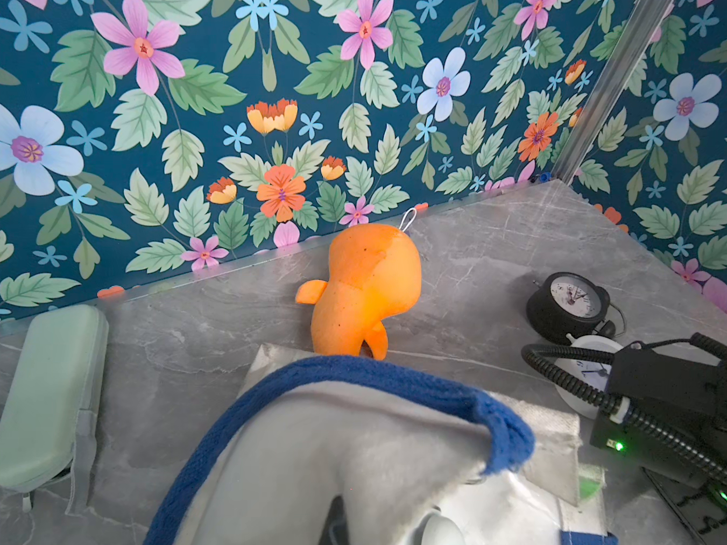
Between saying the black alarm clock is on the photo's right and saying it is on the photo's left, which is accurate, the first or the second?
The first.

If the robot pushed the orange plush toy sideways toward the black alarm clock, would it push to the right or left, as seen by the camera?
Right.

